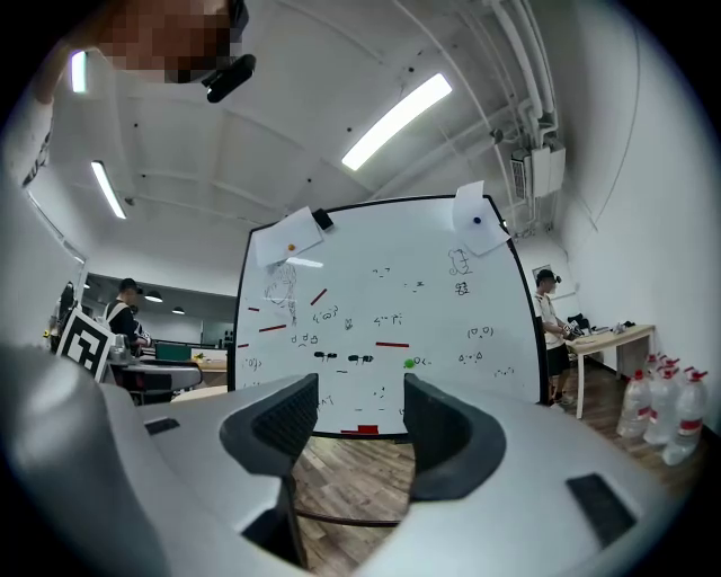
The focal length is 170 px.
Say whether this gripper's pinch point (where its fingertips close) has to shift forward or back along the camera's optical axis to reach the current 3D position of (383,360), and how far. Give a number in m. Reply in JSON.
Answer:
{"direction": "forward", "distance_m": 0.399}

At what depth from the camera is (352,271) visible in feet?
2.019

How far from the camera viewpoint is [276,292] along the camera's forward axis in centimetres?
64.0

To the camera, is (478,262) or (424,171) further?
(424,171)

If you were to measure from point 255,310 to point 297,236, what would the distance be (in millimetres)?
363

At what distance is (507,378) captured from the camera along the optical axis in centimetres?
41.3

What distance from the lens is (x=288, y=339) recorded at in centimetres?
57.3

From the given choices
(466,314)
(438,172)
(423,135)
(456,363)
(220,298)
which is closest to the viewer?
(456,363)

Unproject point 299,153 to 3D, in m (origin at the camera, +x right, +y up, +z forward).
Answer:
(-0.861, 1.919, 1.941)

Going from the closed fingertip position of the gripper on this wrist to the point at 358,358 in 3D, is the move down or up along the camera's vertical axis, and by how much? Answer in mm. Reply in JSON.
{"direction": "down", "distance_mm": 166}

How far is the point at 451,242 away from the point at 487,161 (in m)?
2.501

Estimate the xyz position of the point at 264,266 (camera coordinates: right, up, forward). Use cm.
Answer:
(-41.5, 10.2, 67.4)

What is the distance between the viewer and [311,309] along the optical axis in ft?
1.952

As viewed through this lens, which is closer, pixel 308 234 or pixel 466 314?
pixel 466 314

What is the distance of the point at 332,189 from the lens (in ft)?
8.496

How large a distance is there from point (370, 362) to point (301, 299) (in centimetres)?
33.3

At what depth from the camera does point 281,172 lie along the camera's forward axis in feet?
7.108

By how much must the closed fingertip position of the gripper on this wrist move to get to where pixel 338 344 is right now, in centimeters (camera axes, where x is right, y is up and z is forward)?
(-6.5, -12.6, 43.6)

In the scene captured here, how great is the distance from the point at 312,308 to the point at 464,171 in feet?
9.317

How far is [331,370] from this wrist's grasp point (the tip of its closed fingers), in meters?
0.470

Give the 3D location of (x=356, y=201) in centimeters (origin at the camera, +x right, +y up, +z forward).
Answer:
(-6.8, 159.6, 284.6)

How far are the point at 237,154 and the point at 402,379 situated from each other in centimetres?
314.4

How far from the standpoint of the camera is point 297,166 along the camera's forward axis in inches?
83.37

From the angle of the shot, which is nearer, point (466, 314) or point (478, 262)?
point (466, 314)

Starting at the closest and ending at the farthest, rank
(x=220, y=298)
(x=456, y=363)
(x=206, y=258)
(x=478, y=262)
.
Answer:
(x=456, y=363), (x=478, y=262), (x=206, y=258), (x=220, y=298)

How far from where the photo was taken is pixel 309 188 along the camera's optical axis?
2525 millimetres

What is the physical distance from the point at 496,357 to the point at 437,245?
0.442 m
